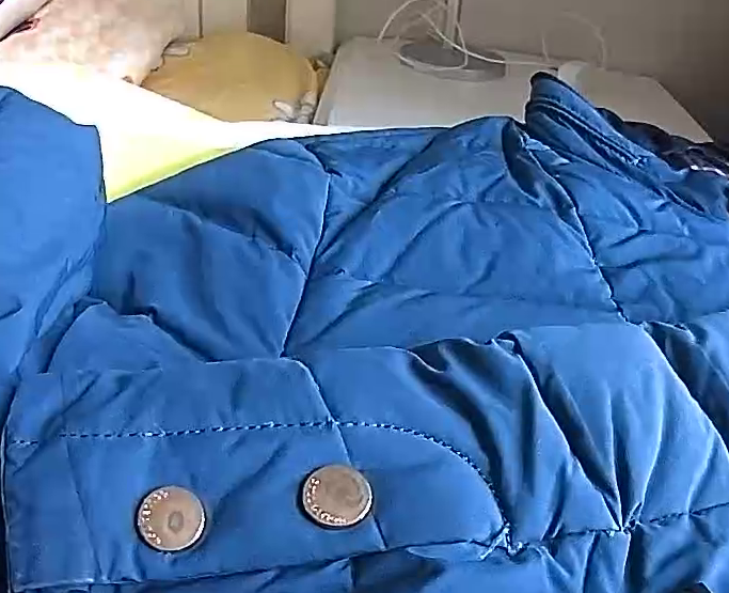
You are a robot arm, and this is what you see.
Which is the closer of the two, the spot at (415, 315) or the spot at (687, 561)?
(A) the spot at (687, 561) (B) the spot at (415, 315)
A
Please tell me the depth of the spot at (685, 505) as seen from the camera.
(A) 26.4 centimeters (B) 12.6 centimeters (C) 6.0 centimeters
B
How far is the spot at (605, 421) from me, looking through this camera?
(A) 28.9 centimeters (B) 13.6 centimeters
B
